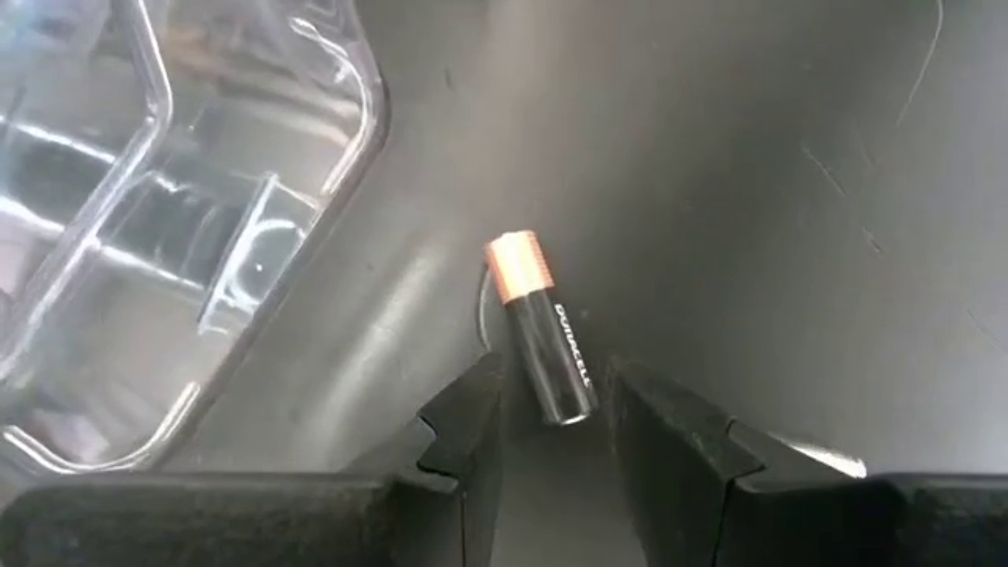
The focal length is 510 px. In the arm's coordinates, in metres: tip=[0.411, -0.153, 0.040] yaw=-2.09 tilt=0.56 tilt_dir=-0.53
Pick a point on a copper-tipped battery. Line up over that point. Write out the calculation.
Copper-tipped battery: pixel (537, 314)
Where the gripper would land: (549, 381)
Error right in the image ≈ -0.003 m
Error up in the image ≈ 0.017 m
Image right, in the arm's axes = (cos(yaw), sin(yaw)) = (cos(-2.09), sin(-2.09)) = (-0.496, -0.868)
Image up, in the arm's axes = (-sin(yaw), cos(yaw)) = (0.868, -0.496)
Move = error right × image right + error up × image up = -0.003 × (-0.496, -0.868) + 0.017 × (0.868, -0.496) = (0.016, -0.006) m
Goal = tip + move = (0.411, -0.153) + (0.016, -0.006) = (0.427, -0.159) m
Distance to move = √(0.016² + (-0.006)²) = 0.017 m
Lined up before the move (within 0.02 m)? 0.017 < 0.02, so yes
